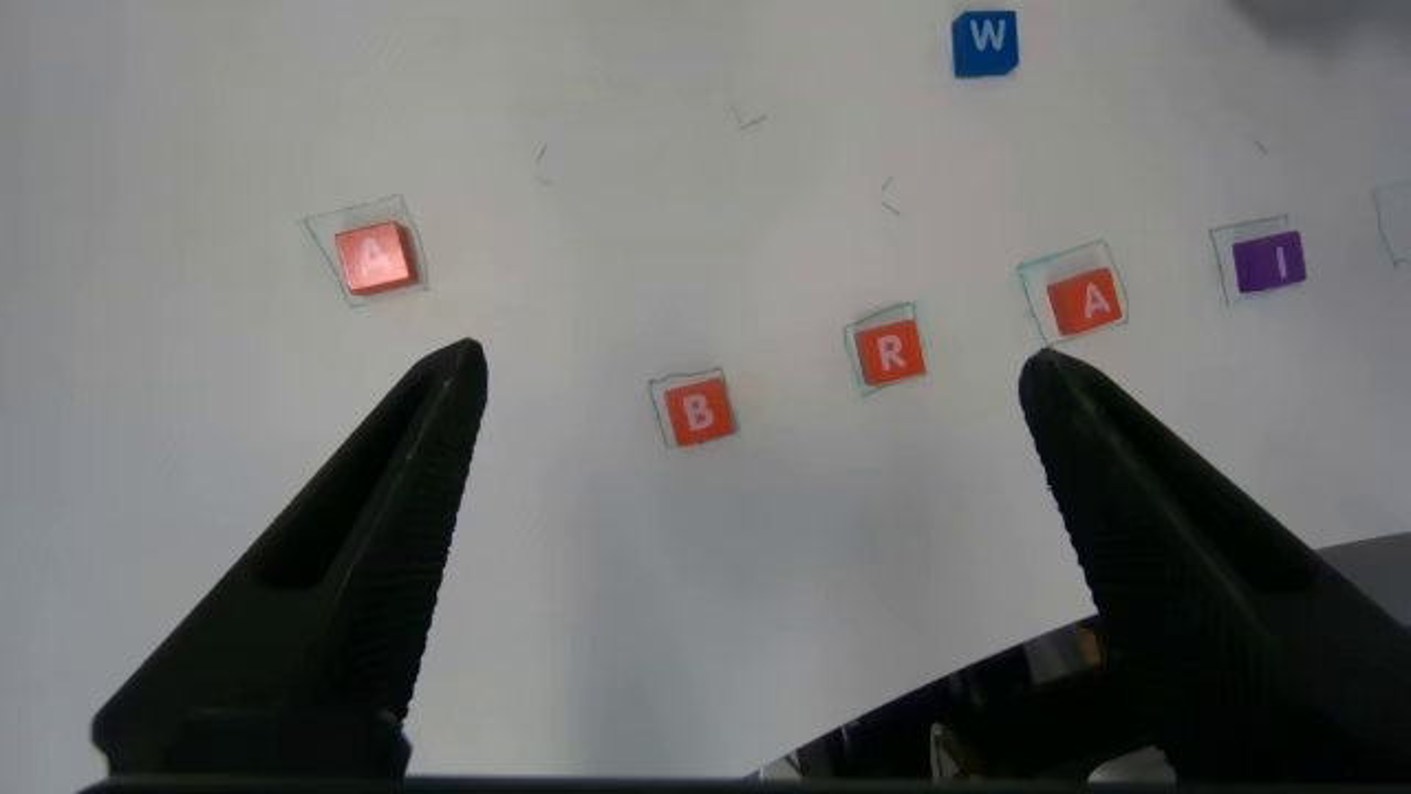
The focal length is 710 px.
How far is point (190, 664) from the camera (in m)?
0.071
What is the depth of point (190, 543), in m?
0.351
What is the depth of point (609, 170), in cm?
37.0
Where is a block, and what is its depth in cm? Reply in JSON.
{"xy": [977, 62], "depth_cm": 37.9}
